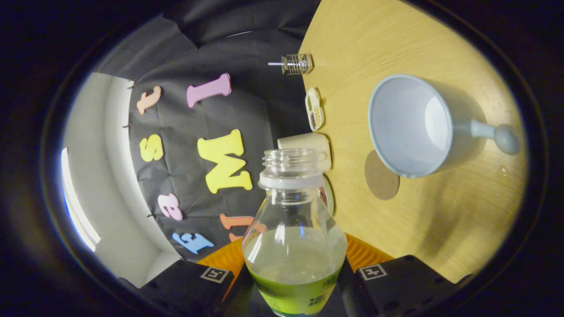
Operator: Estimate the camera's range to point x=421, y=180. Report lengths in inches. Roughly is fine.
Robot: It's about 6 in away.
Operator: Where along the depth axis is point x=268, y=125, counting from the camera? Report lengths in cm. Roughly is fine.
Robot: About 74 cm from the camera.
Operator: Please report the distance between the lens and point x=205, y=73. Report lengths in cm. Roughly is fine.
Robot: Maybe 70 cm.
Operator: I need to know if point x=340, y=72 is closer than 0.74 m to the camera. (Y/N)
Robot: Y.
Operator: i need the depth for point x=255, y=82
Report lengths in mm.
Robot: I'd say 705 mm.
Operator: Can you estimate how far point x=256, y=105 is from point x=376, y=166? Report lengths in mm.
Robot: Around 630 mm, point to point.
